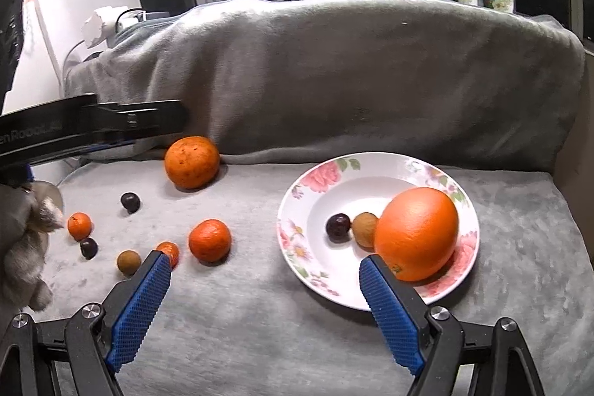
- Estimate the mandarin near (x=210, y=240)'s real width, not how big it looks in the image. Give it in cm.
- 4.0 cm
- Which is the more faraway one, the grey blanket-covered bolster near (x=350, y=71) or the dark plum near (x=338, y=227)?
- The grey blanket-covered bolster
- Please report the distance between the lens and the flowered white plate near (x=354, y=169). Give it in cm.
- 27.6 cm
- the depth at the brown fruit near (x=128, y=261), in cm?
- 24.2 cm
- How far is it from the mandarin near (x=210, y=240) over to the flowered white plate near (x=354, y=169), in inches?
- 6.4 in
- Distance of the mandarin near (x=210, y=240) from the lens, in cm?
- 23.3 cm
